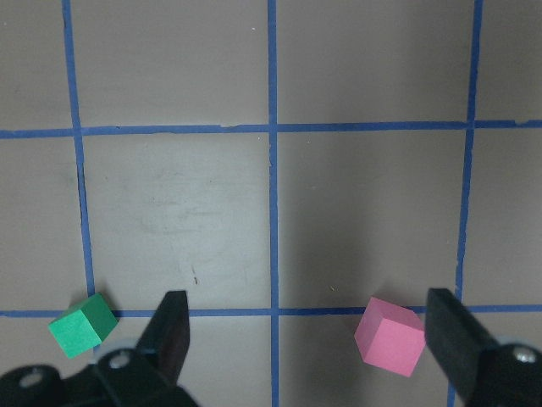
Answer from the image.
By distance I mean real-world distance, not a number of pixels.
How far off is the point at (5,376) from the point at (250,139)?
40.3 cm.
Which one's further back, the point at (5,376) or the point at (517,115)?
The point at (517,115).
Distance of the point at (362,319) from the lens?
51.3 cm.
